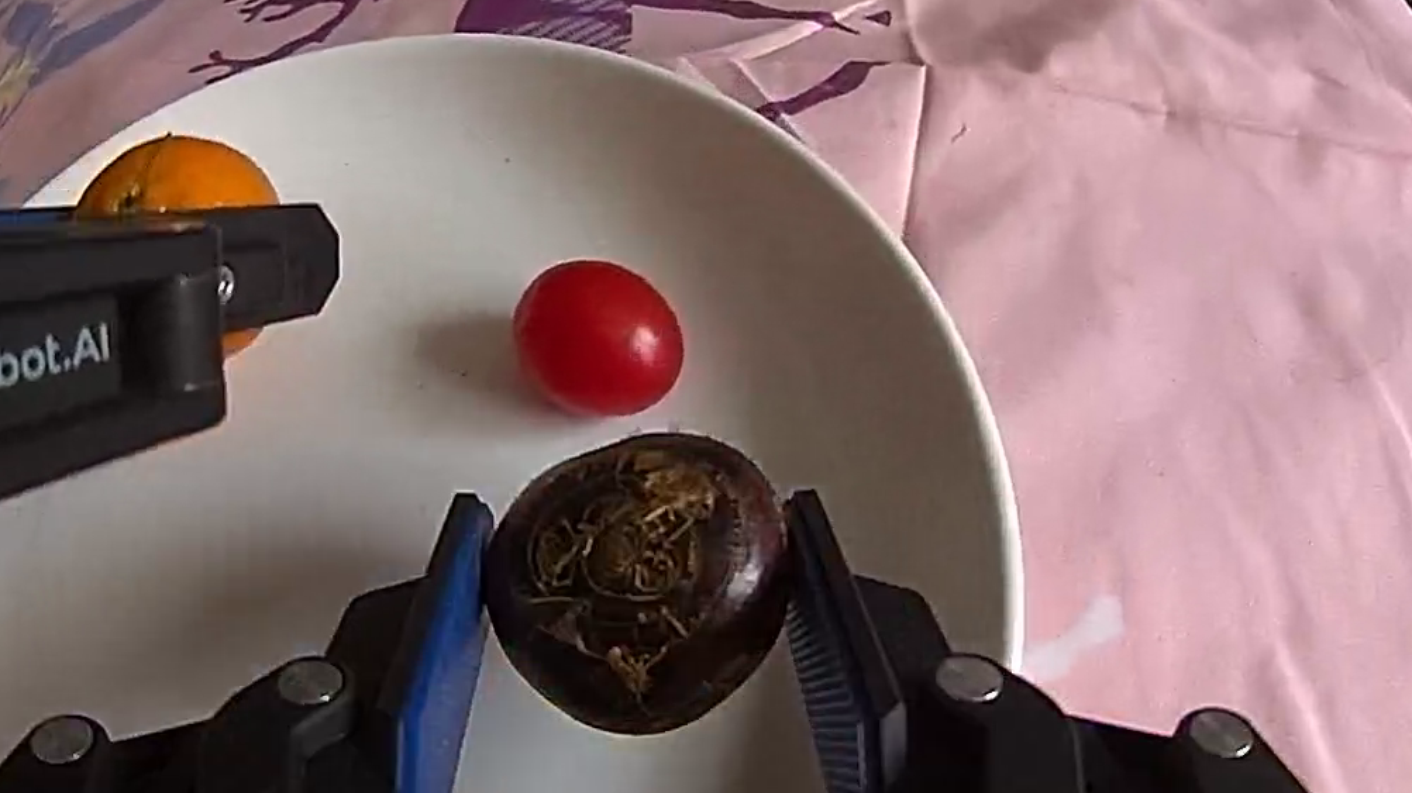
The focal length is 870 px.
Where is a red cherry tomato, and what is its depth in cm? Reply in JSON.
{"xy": [595, 335], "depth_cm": 15.9}
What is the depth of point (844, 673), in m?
0.081
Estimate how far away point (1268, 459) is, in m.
0.152
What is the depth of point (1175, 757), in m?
0.064
